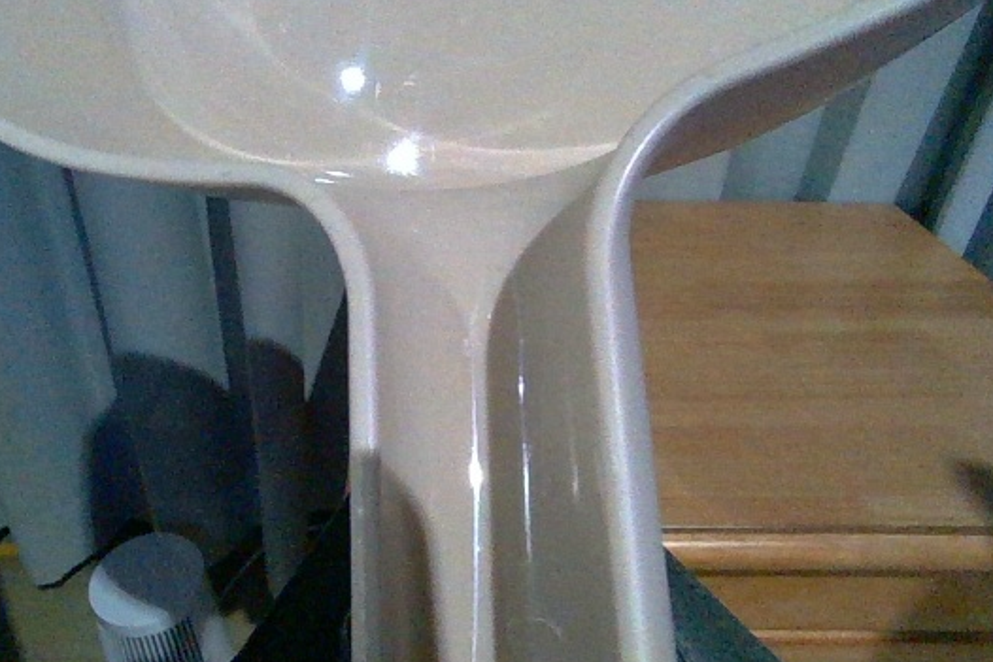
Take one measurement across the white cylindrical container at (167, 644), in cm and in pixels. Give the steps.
Real size ~ 11.2 cm
Edges: (104, 652), (219, 615)
Size in the image = sqrt((219 - 104)**2 + (652 - 615)**2) = 121 px
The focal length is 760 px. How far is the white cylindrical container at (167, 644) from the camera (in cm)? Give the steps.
Depth = focal length * real size / size in the image = 760 * 11.2 / 121 = 70.3 cm
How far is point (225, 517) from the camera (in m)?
0.87
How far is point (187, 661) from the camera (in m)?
0.73
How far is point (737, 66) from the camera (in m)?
0.07
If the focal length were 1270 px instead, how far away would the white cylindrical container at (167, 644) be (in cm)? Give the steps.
Depth = focal length * real size / size in the image = 1270 * 11.2 / 121 = 117.6 cm
